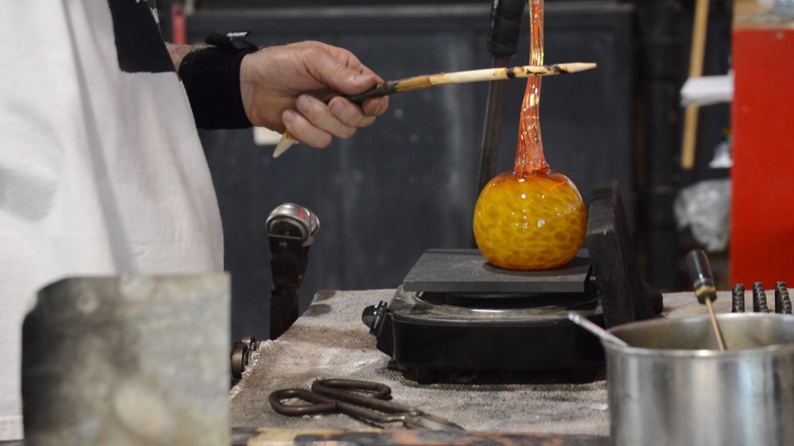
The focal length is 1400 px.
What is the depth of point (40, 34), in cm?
112.7
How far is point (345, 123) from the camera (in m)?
1.421
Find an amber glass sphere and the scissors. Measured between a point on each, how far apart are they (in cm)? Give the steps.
Amber glass sphere: pixel (529, 221), depth ≈ 119.0 cm
Scissors: pixel (355, 403), depth ≈ 109.6 cm
Gap across the image ≈ 20.4 cm
Depth gap = 119.0 - 109.6 = 9.4 cm
Total distance = √(gap across the image² + depth gap²) = √(20.4² + 9.4²) = 22.5 cm
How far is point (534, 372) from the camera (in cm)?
118.7
